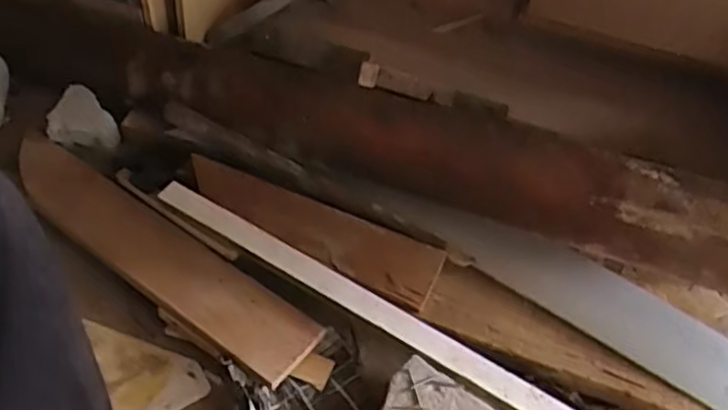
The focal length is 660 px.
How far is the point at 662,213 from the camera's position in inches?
31.47

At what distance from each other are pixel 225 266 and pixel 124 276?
0.415 feet

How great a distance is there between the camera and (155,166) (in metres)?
0.925

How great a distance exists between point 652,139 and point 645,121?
0.034 metres

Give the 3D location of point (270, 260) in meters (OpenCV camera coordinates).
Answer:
(-0.117, 0.070, 0.820)

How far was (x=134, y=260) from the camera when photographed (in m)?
0.816

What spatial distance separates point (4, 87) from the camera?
3.260ft

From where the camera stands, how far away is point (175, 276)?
807mm

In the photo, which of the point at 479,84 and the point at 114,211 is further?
the point at 479,84

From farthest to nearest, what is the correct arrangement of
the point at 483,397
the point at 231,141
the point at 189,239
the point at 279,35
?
the point at 279,35
the point at 231,141
the point at 189,239
the point at 483,397

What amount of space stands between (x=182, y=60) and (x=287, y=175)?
0.877 ft

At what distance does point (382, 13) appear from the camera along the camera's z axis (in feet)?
3.968

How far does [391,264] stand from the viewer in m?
0.828

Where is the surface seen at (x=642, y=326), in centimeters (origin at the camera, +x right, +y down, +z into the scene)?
(33.7, 14.7, 80.7)

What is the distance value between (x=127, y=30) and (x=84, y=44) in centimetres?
8.2

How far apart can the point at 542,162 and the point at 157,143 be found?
545mm

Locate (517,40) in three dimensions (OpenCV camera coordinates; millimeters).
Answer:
(274, -292, 1183)

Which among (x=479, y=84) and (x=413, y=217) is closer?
(x=413, y=217)

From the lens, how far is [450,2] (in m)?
1.271

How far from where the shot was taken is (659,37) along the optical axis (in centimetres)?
119.4

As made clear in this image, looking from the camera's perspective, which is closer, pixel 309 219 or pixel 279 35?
pixel 309 219

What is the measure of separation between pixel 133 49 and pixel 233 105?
0.191m

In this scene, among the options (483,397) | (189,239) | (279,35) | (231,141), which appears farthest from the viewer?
(279,35)
